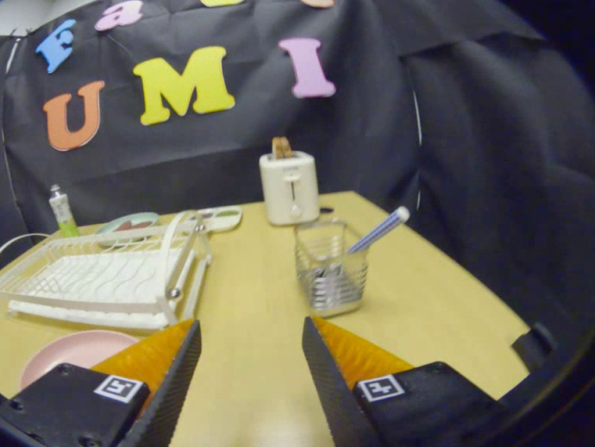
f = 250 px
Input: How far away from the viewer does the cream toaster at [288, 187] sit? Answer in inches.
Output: In camera coordinates, the cream toaster at [288, 187] has a depth of 21.2 inches.
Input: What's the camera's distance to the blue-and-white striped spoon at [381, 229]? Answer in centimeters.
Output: Measured from the camera, the blue-and-white striped spoon at [381, 229] is 23.4 centimeters away.
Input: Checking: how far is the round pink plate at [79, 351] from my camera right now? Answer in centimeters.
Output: In this image, the depth of the round pink plate at [79, 351] is roughly 17.3 centimeters.
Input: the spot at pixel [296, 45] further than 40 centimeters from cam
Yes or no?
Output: yes
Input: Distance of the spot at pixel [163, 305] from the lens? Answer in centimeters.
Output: From the lens, the spot at pixel [163, 305] is about 22.6 centimeters away.
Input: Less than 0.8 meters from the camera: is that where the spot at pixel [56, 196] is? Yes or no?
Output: yes
